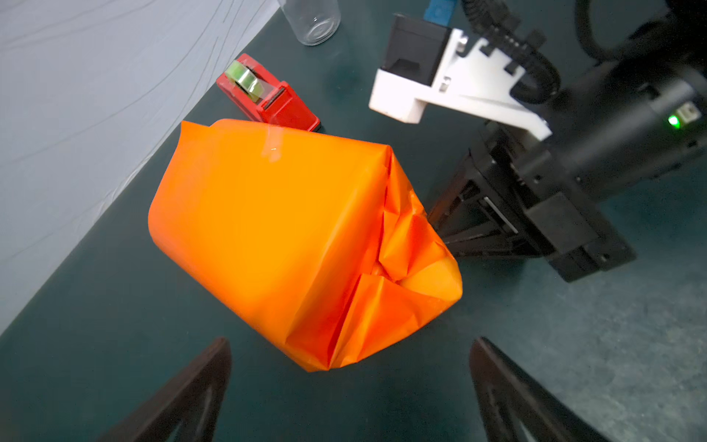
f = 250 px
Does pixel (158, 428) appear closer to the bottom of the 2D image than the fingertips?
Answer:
Yes
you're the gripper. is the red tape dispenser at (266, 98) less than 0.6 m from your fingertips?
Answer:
Yes
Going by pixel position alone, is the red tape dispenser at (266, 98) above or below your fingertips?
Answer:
Above
